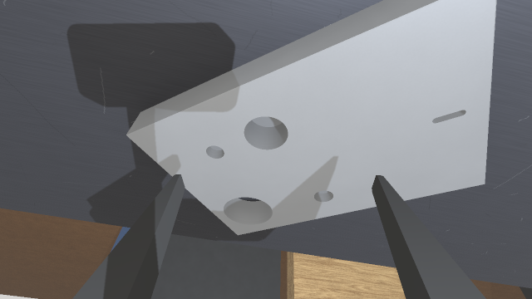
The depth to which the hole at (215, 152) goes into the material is 0.8 centimetres.
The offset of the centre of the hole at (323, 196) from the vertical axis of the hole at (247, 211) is 6.4 centimetres.
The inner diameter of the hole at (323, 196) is 1.4 centimetres.
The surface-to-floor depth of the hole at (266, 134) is 2.2 centimetres.
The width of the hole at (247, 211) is 4.1 centimetres.
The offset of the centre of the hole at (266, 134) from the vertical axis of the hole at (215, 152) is 3.8 centimetres.
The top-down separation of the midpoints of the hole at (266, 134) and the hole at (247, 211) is 8.8 centimetres.
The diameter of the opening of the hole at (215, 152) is 1.2 centimetres.
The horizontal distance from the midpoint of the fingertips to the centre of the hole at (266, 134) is 0.8 centimetres.
